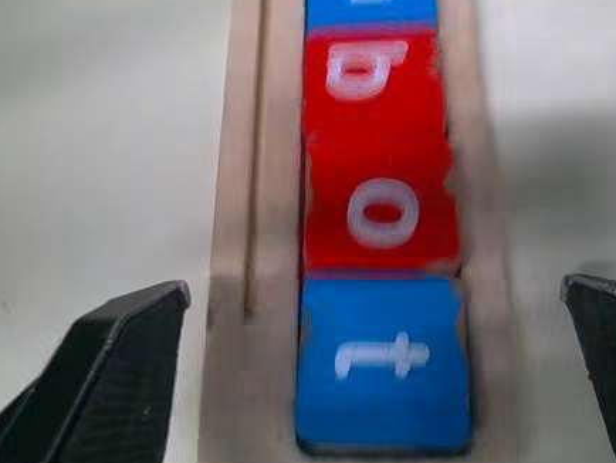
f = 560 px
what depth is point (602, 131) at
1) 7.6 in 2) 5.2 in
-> 2
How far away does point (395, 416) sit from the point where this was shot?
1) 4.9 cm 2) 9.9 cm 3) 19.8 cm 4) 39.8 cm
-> 2
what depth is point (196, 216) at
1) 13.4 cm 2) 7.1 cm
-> 1
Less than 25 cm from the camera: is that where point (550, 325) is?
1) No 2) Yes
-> 2
